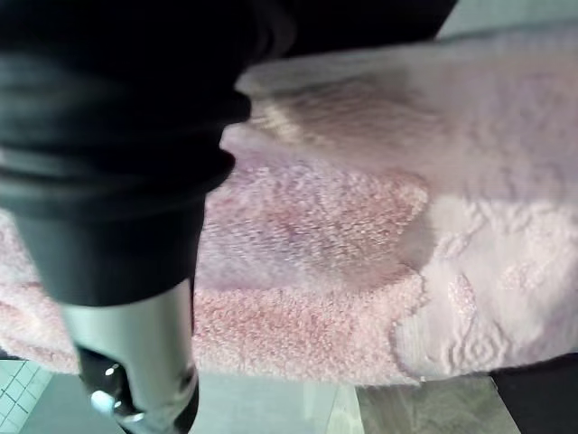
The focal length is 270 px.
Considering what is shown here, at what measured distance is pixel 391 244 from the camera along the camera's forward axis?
104 mm

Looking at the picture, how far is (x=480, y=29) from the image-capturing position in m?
0.107

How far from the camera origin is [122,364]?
5.9 centimetres

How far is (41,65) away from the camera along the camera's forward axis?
3.8 centimetres

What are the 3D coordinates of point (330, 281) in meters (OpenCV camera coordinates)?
(0.021, 0.024, 0.117)

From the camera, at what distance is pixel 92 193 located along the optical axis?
0.148ft

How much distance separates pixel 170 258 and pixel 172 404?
3.8cm

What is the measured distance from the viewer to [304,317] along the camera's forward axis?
125 mm

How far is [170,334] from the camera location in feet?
0.207

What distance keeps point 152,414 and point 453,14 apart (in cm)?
16.9

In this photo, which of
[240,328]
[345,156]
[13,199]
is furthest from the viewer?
[240,328]

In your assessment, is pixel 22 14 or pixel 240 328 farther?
pixel 240 328

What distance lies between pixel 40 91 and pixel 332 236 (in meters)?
0.084

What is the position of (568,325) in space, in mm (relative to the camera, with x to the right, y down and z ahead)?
(118, 41, 108)

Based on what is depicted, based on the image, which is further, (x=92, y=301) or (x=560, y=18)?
(x=560, y=18)

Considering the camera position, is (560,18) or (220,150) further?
(560,18)

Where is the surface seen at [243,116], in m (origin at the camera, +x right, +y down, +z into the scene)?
(-0.009, -0.026, 0.065)

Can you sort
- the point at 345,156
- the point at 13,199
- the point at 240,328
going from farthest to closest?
the point at 240,328 > the point at 345,156 > the point at 13,199

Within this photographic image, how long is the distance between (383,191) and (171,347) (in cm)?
7.9

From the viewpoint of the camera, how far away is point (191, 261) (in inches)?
2.60

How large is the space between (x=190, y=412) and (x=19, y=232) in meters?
0.060

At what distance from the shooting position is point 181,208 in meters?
0.057
